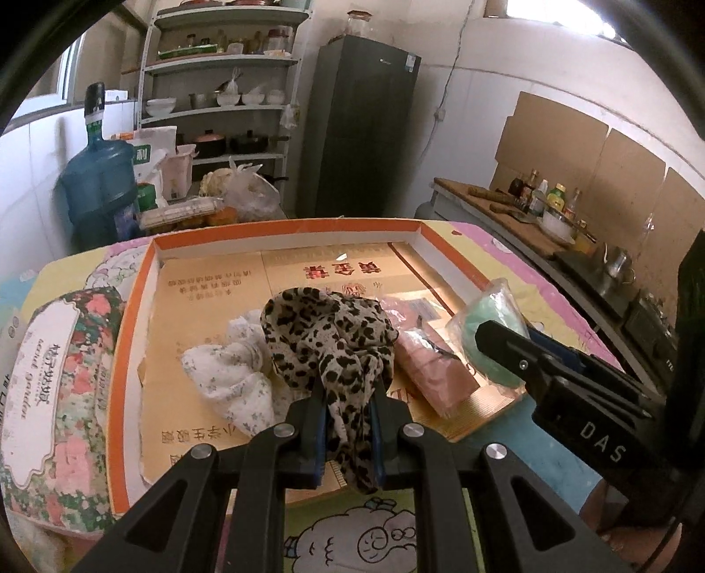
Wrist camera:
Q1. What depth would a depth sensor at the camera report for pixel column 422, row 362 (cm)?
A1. 16.3

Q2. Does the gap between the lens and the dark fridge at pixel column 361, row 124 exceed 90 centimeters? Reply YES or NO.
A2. YES

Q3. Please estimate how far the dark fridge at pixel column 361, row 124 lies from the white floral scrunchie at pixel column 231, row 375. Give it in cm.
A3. 178.3

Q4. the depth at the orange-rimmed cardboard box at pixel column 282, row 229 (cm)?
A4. 25.0

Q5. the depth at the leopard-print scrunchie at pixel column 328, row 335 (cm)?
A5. 11.5

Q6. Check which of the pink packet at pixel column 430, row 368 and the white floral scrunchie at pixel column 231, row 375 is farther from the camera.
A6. pink packet

